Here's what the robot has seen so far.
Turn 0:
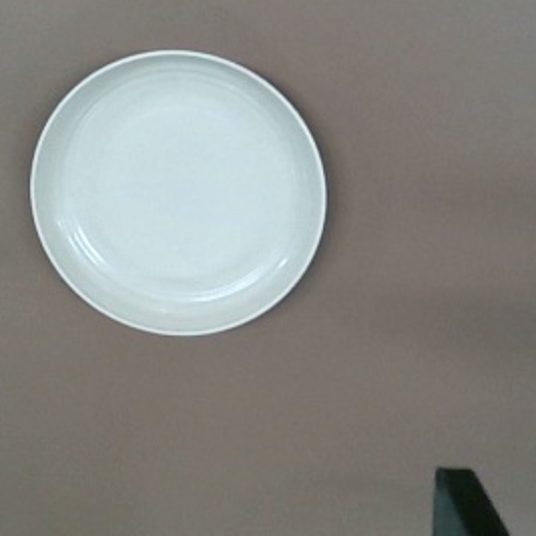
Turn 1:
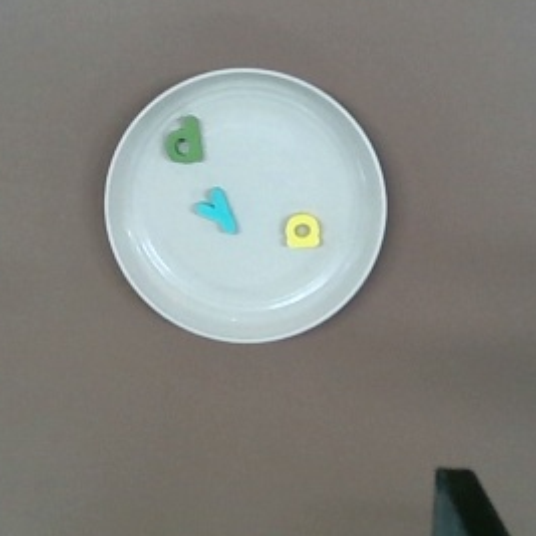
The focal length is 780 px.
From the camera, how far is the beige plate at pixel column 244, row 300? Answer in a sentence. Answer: The beige plate at pixel column 244, row 300 sits about 58.1cm away.
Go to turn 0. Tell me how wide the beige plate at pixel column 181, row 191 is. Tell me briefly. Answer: 20.1cm wide.
